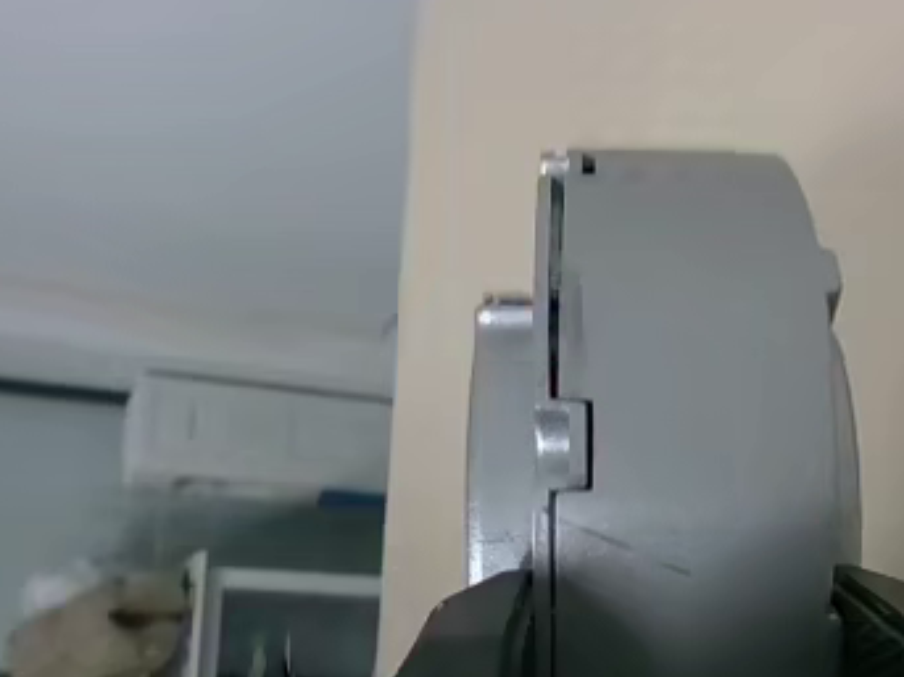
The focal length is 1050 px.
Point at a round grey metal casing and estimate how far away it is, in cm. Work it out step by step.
Position in the image: (662, 462)
Endpoints: (467, 536), (857, 536)
Size in the image = 857 − 467 = 390 px
Real size ≈ 3.5 cm
Depth = focal length × real size / size in the image = 1050 × 3.5 / 390 = 9.4 cm
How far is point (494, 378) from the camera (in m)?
0.104
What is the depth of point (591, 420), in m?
0.088
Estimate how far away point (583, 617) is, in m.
0.086
